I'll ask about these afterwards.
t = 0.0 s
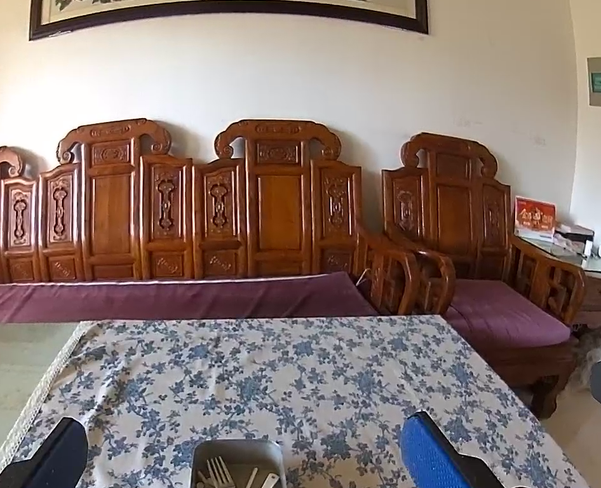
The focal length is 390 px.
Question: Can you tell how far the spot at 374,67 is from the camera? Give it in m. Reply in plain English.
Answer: The depth is 1.62 m.

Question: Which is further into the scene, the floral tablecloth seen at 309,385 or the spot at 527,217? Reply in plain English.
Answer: The spot at 527,217 lies farther out.

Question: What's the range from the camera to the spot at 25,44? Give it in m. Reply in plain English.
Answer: 1.32 m, roughly.

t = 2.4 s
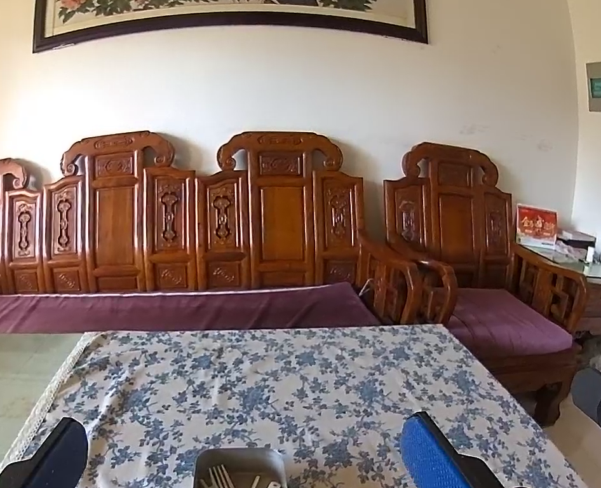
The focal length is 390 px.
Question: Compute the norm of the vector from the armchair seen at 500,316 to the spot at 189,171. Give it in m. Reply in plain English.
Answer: Straight line: 1.38 m.

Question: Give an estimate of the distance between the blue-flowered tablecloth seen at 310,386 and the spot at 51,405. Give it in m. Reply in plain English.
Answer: That's roughly 0.52 m.

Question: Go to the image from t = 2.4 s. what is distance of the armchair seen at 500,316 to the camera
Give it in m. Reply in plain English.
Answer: Maybe 1.37 m.

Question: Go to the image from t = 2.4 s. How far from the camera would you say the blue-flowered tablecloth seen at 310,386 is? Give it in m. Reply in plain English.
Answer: Somewhere near 0.75 m.

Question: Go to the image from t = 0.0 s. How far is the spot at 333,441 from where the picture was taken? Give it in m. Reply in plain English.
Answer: I'd estimate 0.57 m.

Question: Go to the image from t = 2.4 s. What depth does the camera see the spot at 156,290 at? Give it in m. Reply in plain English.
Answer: Close to 1.55 m.

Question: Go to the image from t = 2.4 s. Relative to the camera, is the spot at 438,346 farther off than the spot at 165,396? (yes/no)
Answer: yes

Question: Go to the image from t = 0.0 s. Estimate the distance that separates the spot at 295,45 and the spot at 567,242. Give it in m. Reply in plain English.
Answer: Best guess: 1.62 m.

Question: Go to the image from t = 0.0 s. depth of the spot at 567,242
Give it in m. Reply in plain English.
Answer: About 1.71 m from the camera.

